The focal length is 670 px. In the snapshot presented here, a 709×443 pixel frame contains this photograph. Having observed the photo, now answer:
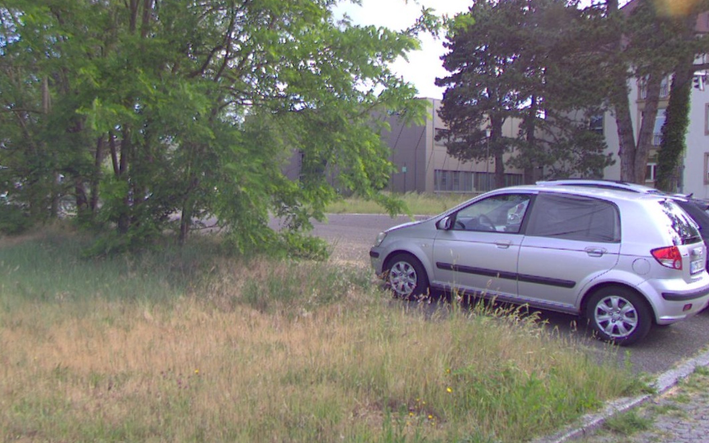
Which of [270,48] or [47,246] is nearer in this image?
[270,48]

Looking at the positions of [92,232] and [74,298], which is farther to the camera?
[92,232]

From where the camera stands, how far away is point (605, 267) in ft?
23.2

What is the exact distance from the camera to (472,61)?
52672 mm

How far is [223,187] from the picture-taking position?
7439mm

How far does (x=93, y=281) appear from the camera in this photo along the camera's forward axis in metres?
7.45

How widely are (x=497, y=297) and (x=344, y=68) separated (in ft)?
10.6

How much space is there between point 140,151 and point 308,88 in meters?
2.72

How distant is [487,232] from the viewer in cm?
783

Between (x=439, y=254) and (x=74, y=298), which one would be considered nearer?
(x=74, y=298)

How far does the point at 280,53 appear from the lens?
25.5 ft

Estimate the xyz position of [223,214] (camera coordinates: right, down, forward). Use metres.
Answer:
(-1.48, -0.07, 7.39)

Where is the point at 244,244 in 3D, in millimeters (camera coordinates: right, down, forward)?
(-1545, 312, 9152)

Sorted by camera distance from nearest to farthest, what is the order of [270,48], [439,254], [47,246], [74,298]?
[74,298] < [270,48] < [439,254] < [47,246]

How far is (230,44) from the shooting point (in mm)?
9060

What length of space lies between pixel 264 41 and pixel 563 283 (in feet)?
13.7

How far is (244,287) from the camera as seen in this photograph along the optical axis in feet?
25.2

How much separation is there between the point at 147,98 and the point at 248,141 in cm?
160

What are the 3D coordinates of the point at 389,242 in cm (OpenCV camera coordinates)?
(41, 25, 862)

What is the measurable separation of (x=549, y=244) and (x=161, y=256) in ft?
15.2

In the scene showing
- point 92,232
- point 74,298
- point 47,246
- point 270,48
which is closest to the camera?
point 74,298

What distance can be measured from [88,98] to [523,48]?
2517cm

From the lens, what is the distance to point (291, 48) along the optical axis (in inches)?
306
